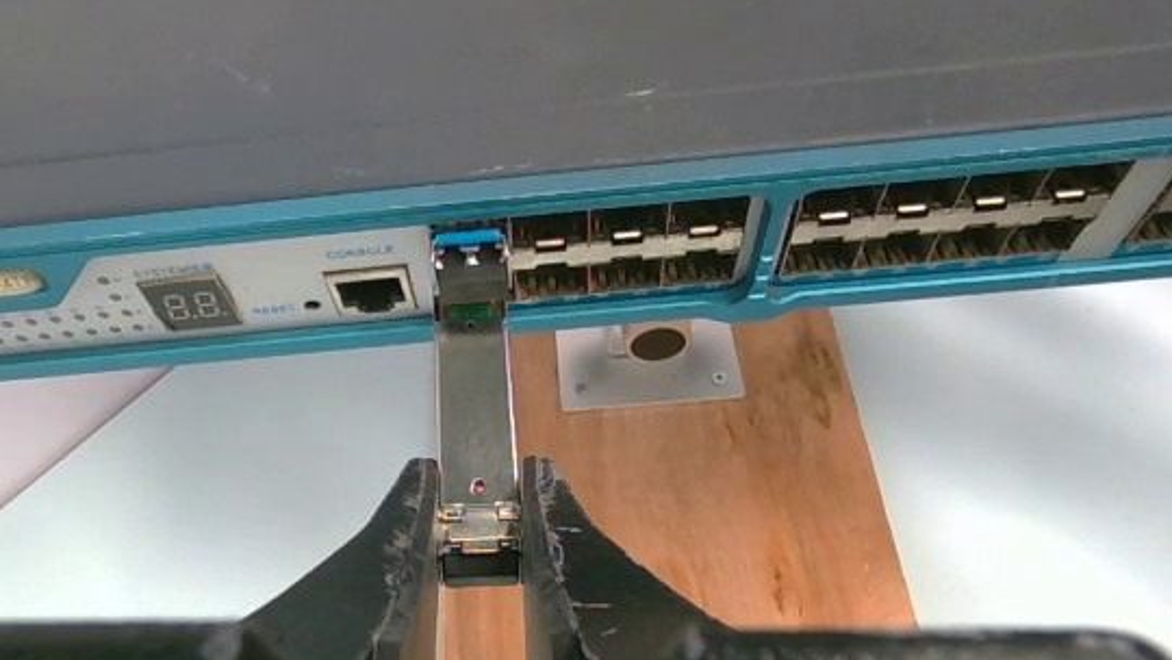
the small metal bracket at pixel (478, 513) broader than 3.1 cm
No
